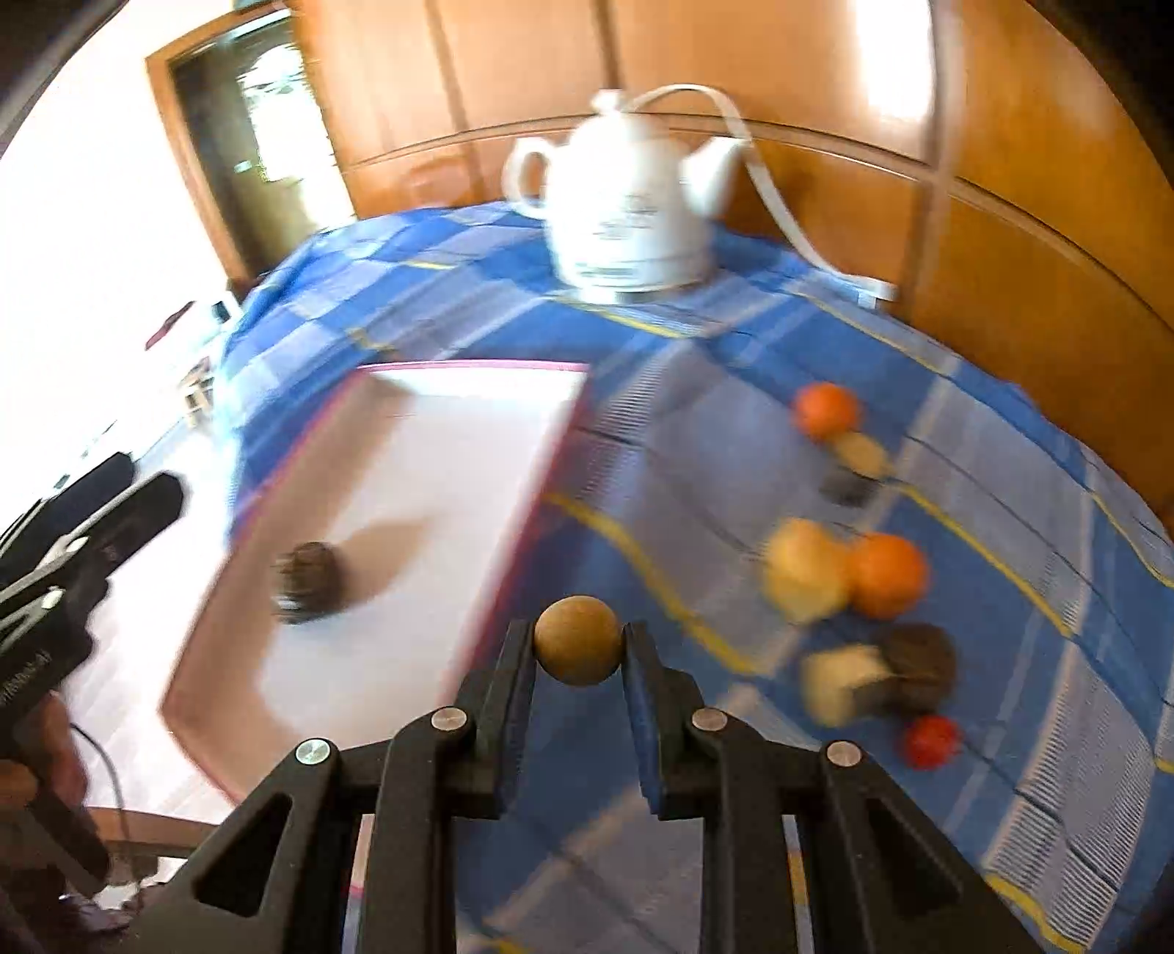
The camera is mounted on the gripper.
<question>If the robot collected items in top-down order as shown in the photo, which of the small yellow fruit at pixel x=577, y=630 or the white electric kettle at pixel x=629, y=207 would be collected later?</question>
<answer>the small yellow fruit</answer>
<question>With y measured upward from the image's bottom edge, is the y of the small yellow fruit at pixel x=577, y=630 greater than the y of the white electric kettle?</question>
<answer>no</answer>
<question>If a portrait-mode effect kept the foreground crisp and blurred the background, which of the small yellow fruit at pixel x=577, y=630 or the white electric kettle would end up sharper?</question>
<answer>the small yellow fruit</answer>
